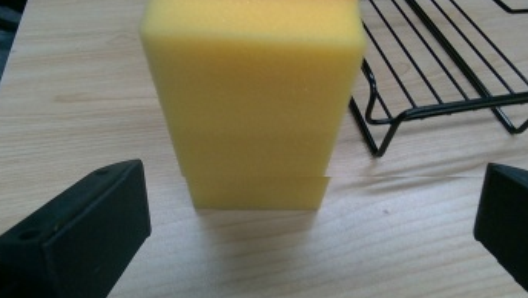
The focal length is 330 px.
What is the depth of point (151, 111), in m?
0.22
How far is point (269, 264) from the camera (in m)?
0.17
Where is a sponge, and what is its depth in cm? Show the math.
Position in the image: (252, 83)
Edge pixels: (156, 90), (348, 101)
Span in pixels = sqrt((348 - 156)**2 + (101 - 90)**2) = 192 px
True span ~ 6.7 cm
Depth = focal length * true span / span in pixels = 330 * 6.7 / 192 = 11.5 cm
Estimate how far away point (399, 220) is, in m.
0.19
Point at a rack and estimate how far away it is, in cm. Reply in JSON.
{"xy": [459, 52], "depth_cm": 28.1}
